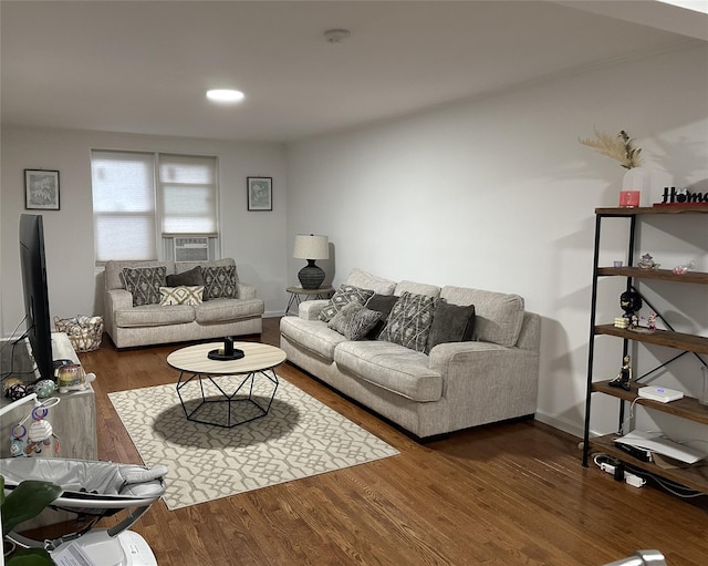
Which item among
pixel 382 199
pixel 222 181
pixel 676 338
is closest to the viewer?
pixel 676 338

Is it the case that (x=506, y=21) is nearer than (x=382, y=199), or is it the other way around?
(x=506, y=21)

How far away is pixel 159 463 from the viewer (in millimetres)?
3326

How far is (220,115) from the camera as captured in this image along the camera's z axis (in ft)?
17.6

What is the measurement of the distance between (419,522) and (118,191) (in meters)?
5.69

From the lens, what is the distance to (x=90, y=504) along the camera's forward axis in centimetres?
207

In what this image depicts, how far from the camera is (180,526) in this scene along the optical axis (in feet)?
8.77

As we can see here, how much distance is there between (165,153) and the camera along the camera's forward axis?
7043 mm

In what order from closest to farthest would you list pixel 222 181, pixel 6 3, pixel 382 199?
pixel 6 3 < pixel 382 199 < pixel 222 181

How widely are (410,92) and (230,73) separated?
4.40ft

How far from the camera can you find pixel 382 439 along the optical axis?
3754 mm

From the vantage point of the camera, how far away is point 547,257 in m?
3.96

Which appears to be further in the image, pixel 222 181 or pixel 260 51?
pixel 222 181

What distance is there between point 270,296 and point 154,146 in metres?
2.45

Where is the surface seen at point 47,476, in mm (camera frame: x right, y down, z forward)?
(-1257, 793, 2332)

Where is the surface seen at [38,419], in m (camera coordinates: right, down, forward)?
(-1.40, 0.60, 2.52)

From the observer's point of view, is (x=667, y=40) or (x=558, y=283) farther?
(x=558, y=283)

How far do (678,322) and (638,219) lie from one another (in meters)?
0.64

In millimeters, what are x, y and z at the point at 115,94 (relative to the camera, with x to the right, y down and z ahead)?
(-1858, -1466, 4438)

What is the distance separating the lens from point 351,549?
2506mm

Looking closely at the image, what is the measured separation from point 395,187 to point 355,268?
107 centimetres

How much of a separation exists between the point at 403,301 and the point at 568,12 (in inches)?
101

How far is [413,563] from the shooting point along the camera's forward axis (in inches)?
94.7
